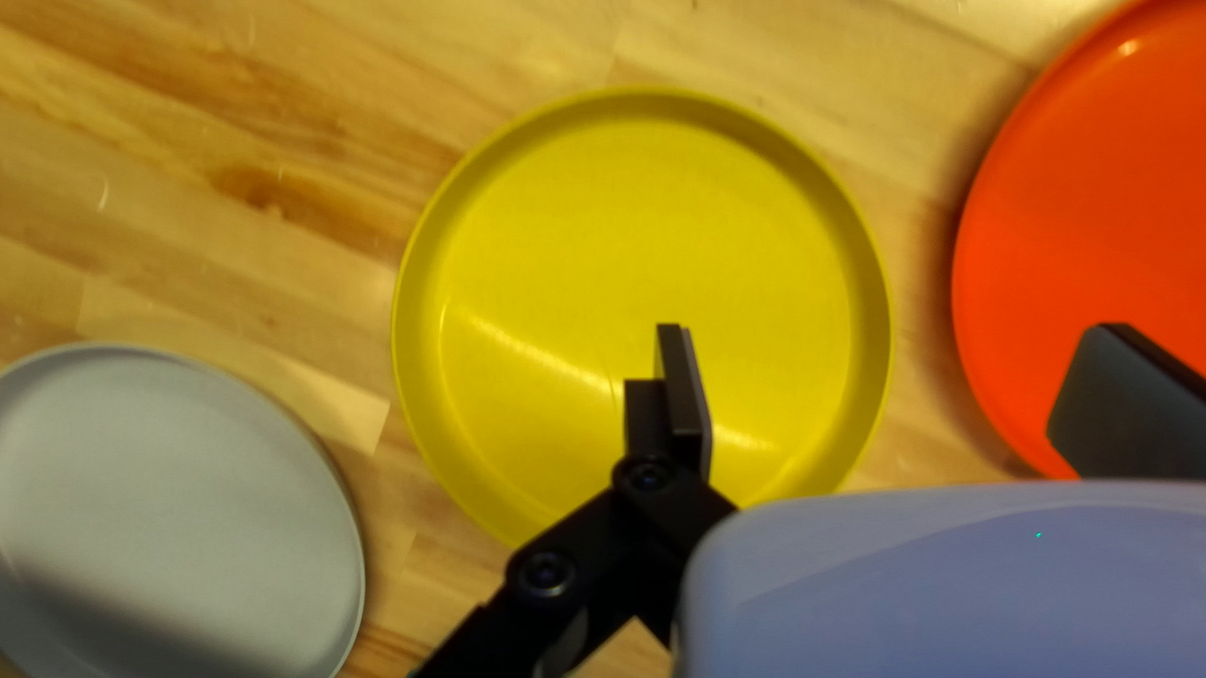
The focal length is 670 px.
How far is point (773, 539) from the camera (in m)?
0.075
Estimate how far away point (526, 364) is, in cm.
36.0
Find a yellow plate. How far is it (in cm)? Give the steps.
Position in the image: (630, 252)
Opposite edges: (392, 346), (880, 263)
Size in the image = √((880 - 392)² + (346 - 263)²) = 495 px
Real size ≈ 24.2 cm
Distance from the camera = focal length · real size / size in the image = 670 · 24.2 / 495 = 32.8 cm
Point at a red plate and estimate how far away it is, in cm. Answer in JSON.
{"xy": [1093, 227], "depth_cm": 32.1}
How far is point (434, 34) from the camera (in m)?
0.322
